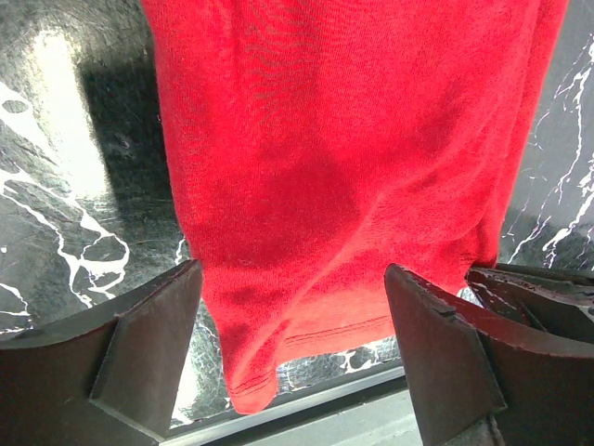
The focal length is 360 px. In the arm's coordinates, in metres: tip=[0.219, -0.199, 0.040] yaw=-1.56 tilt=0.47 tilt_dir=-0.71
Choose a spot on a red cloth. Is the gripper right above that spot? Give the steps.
Red cloth: pixel (345, 137)
Going straight down, the gripper lands at: (284, 255)
Offset right in the image ≈ 0.030 m
Offset up in the image ≈ 0.049 m
Image right, in the arm's axes = (cos(yaw), sin(yaw)) = (cos(-1.56), sin(-1.56)) = (0.011, -1.000)
Image up, in the arm's axes = (-sin(yaw), cos(yaw)) = (1.000, 0.011)
Move = offset right × image right + offset up × image up = 0.030 × (0.011, -1.000) + 0.049 × (1.000, 0.011) = (0.049, -0.029) m
Goal = tip + move = (0.219, -0.199) + (0.049, -0.029) = (0.268, -0.228) m
Length of the move = √(0.049² + (-0.029)²) = 0.057 m
Lined up (within 0.02 m)? 0.057 ≥ 0.02, so no
